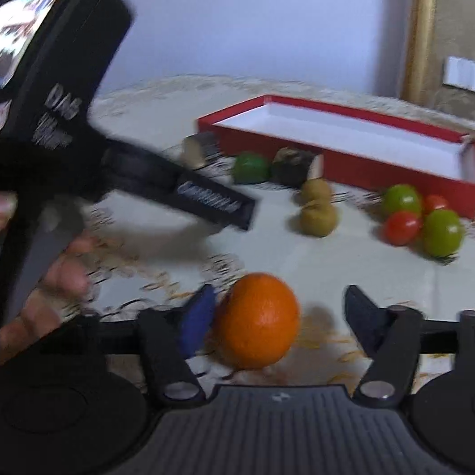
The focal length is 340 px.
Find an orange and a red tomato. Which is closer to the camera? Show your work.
Orange: at (257, 318), depth ≈ 11.9 cm
Red tomato: at (401, 227), depth ≈ 23.4 cm
Comparison: 11.9 < 23.4
Closer to the camera: orange
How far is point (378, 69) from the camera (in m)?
1.00
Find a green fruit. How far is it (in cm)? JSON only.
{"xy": [444, 231], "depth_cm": 21.7}
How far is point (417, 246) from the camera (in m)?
0.24
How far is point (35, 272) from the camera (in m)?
0.12
